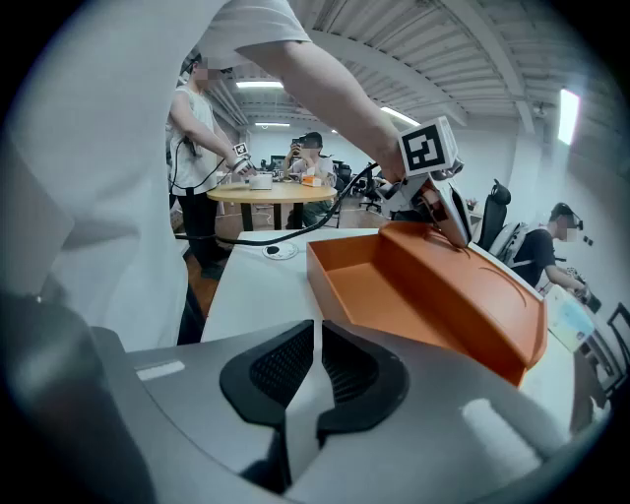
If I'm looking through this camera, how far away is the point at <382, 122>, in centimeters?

18.8 centimeters

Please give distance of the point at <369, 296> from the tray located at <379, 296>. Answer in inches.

0.6 inches

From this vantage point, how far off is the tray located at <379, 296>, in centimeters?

20.1 centimeters

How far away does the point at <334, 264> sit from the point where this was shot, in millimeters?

246 millimeters

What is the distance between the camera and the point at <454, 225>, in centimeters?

17.7 centimeters

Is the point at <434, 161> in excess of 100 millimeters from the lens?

yes

